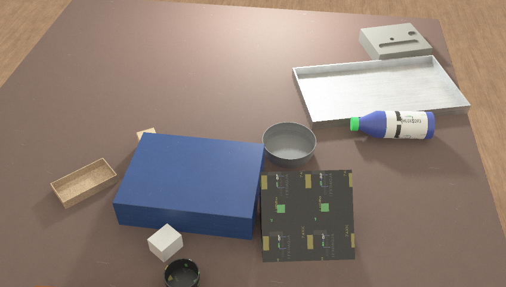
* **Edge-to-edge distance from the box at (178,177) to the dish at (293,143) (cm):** 1.1
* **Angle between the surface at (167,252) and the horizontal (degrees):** 90
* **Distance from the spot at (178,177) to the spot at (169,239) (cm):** 11.6
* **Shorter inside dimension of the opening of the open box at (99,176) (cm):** 5.7
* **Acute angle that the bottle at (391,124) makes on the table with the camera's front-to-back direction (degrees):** 89
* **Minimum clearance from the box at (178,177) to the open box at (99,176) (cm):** 3.5
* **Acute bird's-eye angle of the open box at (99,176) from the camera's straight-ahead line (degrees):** 50
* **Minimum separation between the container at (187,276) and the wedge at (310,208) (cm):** 11.0
